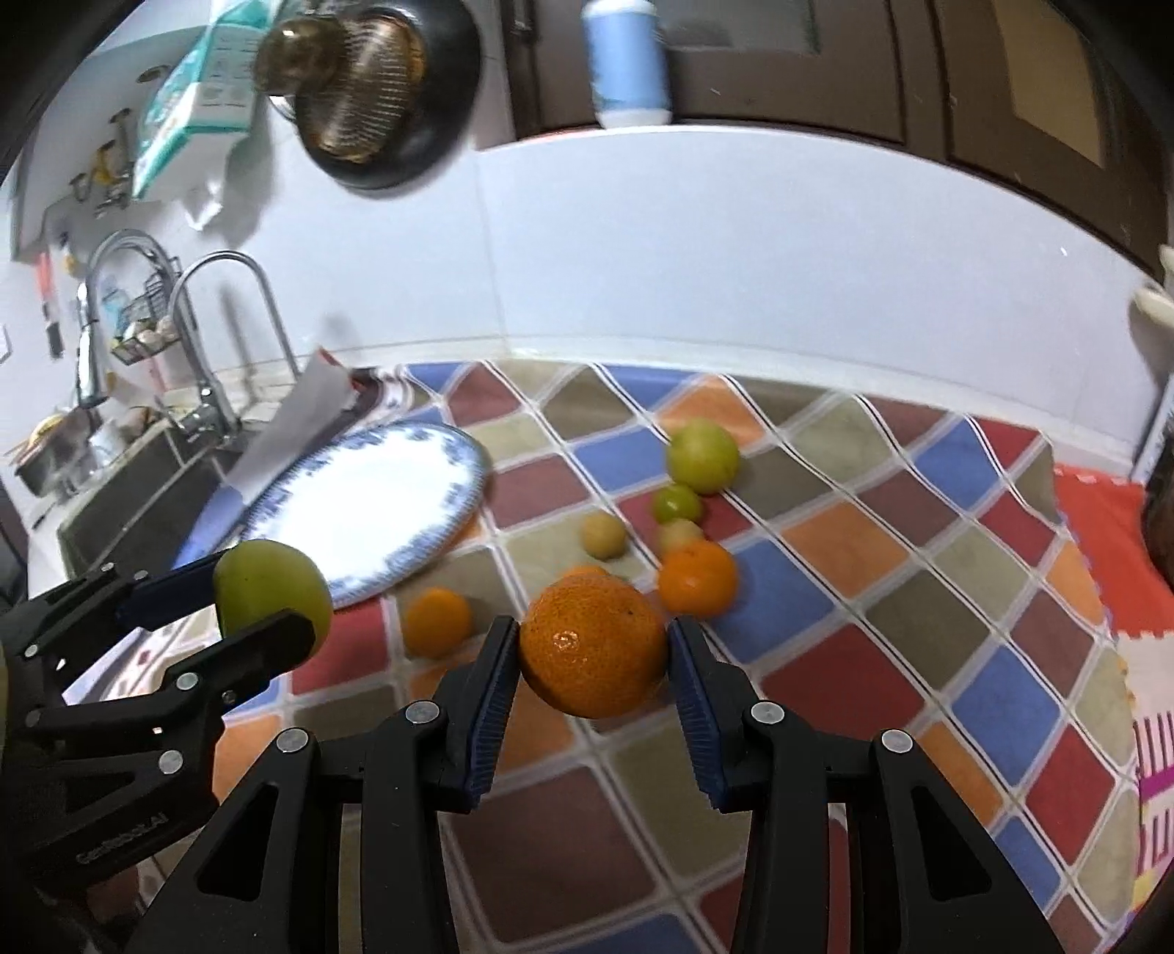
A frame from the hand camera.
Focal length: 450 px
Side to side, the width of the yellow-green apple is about 4.9 cm.
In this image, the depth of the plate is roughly 32.3 cm.
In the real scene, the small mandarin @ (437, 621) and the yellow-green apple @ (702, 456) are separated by 18.2 cm, point to point.
